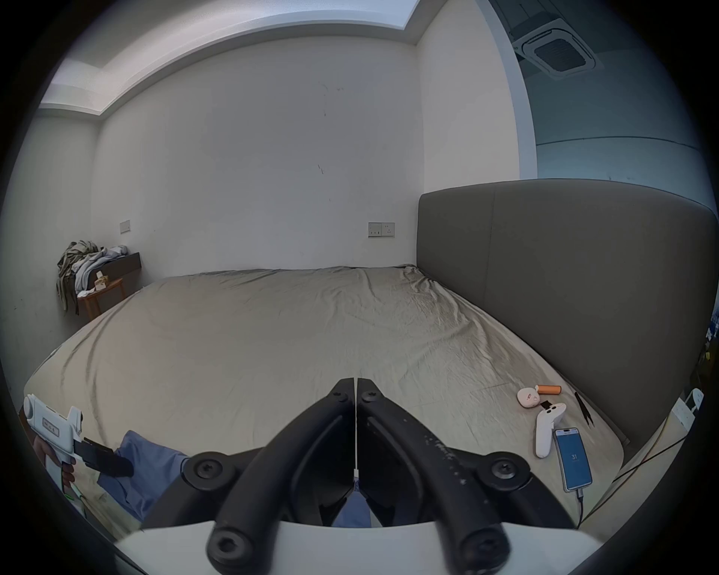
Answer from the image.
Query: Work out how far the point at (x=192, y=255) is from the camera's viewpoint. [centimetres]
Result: 122
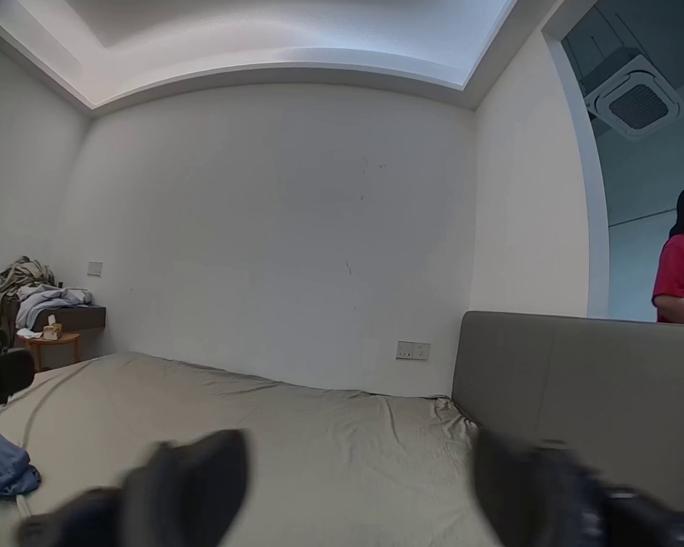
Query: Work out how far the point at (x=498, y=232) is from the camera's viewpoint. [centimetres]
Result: 116
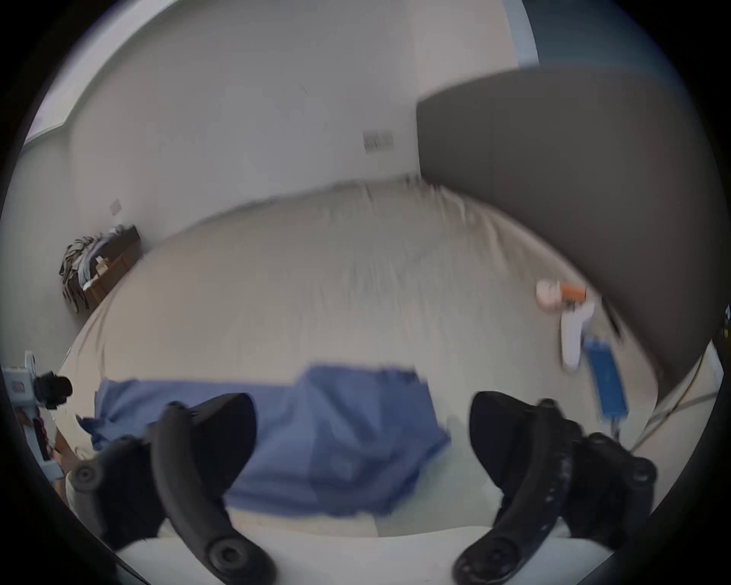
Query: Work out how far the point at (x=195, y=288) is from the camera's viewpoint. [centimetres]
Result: 49
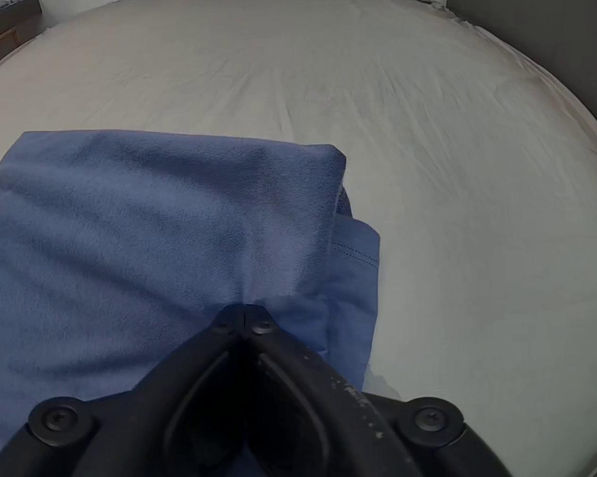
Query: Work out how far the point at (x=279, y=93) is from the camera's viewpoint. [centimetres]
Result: 23
